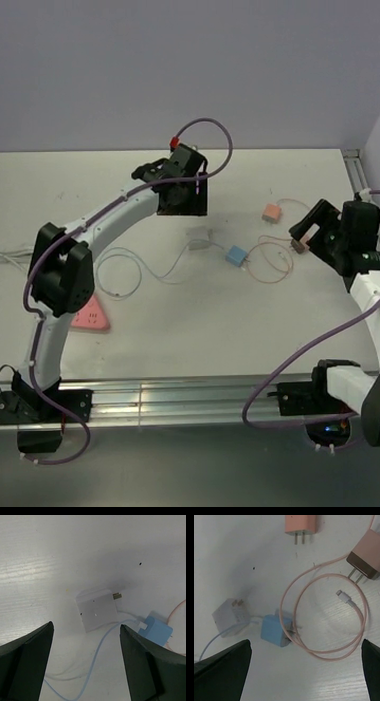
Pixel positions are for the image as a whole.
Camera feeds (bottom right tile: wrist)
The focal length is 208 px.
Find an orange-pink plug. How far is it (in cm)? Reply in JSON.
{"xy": [300, 517], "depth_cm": 27.8}
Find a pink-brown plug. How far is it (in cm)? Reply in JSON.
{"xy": [371, 556], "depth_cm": 23.6}
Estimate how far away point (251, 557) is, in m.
0.37
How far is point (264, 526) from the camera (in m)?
0.34
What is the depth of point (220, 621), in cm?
38.5
